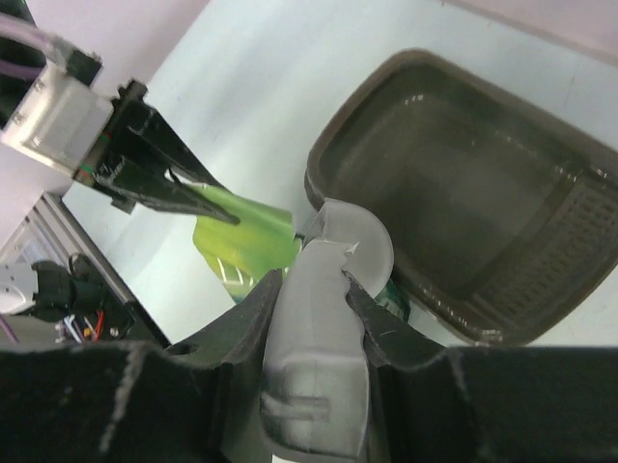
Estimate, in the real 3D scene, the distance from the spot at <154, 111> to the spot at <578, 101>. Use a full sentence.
The spot at <154, 111> and the spot at <578, 101> are 514 millimeters apart.

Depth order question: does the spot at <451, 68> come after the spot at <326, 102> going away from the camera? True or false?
false

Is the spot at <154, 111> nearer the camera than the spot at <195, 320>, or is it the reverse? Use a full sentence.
In the depth comparison of the spot at <154, 111> and the spot at <195, 320>, the closer one is the spot at <154, 111>.

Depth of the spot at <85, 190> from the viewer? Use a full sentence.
The camera's distance to the spot at <85, 190> comes out to 784 millimeters.

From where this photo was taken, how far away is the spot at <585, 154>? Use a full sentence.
From the viewpoint of this photo, the spot at <585, 154> is 386 millimeters away.

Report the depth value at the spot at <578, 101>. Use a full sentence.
The spot at <578, 101> sits 484 millimeters from the camera.

